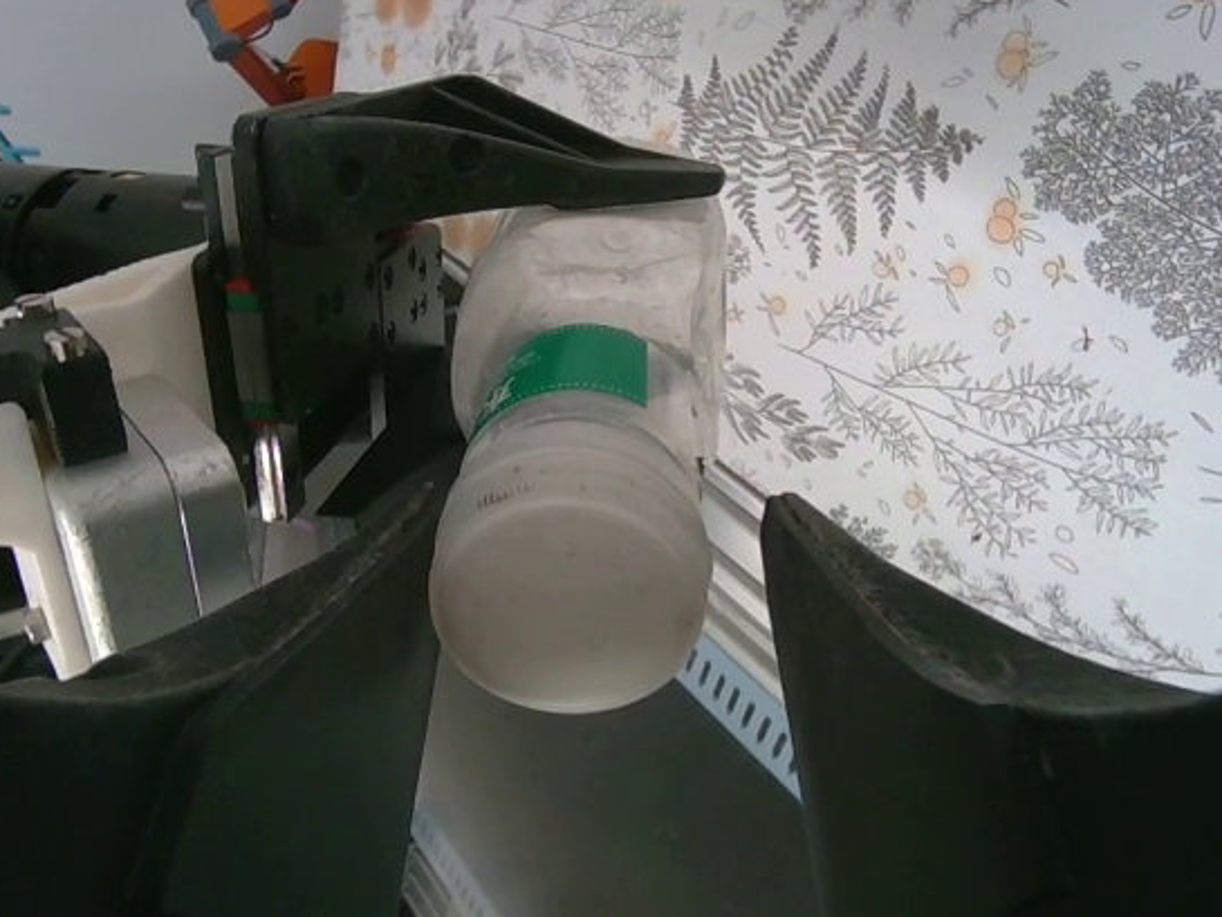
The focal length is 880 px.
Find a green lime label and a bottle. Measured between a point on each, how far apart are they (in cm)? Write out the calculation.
Green lime label: pixel (575, 357), depth ≈ 15.2 cm
Bottle: pixel (570, 581), depth ≈ 11.8 cm
Gap in the image plane ≈ 3.1 cm
Depth gap = 15.2 - 11.8 = 3.4 cm
Total distance = sqrt(gap in the image plane^2 + depth gap^2) = sqrt(3.1^2 + 3.4^2) = 4.6 cm
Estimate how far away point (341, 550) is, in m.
0.109
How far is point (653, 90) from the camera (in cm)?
45.2
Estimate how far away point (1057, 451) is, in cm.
33.0
